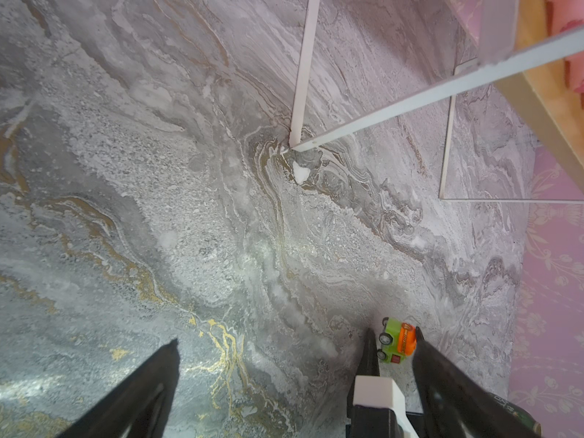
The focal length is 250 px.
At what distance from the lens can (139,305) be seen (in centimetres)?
17.1

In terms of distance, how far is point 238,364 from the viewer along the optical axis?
0.699 feet

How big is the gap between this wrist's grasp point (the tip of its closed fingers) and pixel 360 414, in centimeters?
12.4

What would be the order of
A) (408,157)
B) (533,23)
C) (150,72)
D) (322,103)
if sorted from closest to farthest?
1. (533,23)
2. (150,72)
3. (322,103)
4. (408,157)

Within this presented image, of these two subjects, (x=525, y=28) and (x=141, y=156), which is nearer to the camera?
(x=525, y=28)

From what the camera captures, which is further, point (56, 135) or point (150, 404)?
point (56, 135)

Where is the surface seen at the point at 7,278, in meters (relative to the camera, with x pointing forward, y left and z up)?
(0.136, 0.155, -0.030)

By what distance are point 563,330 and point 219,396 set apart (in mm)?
837

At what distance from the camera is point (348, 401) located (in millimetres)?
194

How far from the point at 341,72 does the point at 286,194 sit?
14.1 cm

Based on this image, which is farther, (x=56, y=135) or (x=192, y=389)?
(x=192, y=389)

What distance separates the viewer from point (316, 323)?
259 mm

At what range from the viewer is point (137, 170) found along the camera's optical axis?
0.17 meters

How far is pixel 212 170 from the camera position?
19.2 cm

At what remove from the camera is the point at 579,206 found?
1.997 feet

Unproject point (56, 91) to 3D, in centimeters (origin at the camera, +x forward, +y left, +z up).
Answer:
(14.2, 13.6, 6.9)

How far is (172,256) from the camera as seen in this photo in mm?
180

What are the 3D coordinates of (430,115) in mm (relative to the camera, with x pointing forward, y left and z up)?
(359, -206, 144)

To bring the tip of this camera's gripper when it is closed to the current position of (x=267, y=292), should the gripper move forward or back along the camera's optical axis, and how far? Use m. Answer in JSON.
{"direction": "forward", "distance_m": 0.129}

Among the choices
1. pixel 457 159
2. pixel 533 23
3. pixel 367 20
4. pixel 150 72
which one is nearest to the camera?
pixel 533 23

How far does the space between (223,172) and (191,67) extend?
74mm

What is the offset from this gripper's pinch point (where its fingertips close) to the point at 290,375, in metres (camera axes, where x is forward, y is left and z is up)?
(0.148, 0.003, -0.095)

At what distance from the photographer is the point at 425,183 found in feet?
1.18

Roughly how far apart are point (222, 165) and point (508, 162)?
650 mm

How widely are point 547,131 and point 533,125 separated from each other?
1.3cm

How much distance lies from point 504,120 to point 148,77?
2.204 ft

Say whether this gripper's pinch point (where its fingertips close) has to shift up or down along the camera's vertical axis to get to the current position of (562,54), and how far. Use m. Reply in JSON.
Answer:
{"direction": "up", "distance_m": 0.103}
